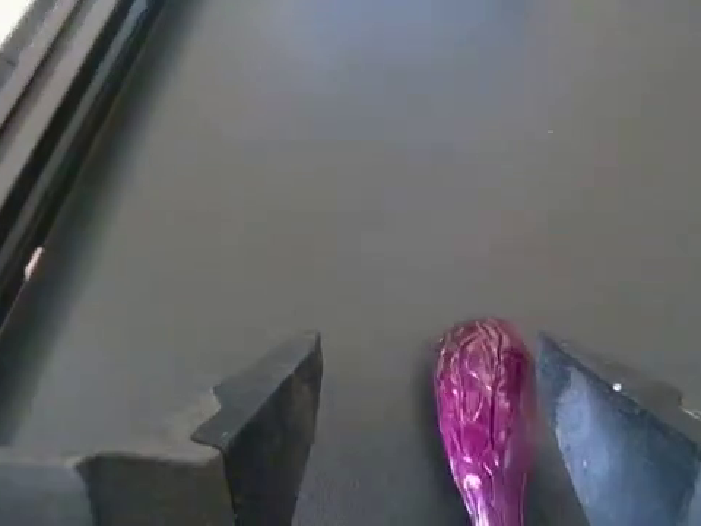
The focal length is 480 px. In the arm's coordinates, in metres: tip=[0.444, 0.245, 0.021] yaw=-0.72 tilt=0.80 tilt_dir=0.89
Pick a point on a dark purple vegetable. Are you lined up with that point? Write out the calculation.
Dark purple vegetable: at (479, 417)
Where the gripper would land if lowered straight down: (430, 362)
Error right in the image ≈ 0.010 m
Error up in the image ≈ -0.015 m
Image right, in the arm's axes = (cos(yaw), sin(yaw)) = (cos(-0.72), sin(-0.72)) = (0.752, -0.659)
Image up, in the arm's axes = (-sin(yaw), cos(yaw)) = (0.659, 0.752)
Move = error right × image right + error up × image up = 0.010 × (0.752, -0.659) + (-0.015) × (0.659, 0.752) = (-0.002, -0.018) m
New position = tip + move = (0.444, 0.245) + (-0.002, -0.018) = (0.442, 0.227) m
Length of the move = √((-0.002)² + (-0.018)²) = 0.018 m
Lined up (within 0.02 m)? 0.018 < 0.02, so yes
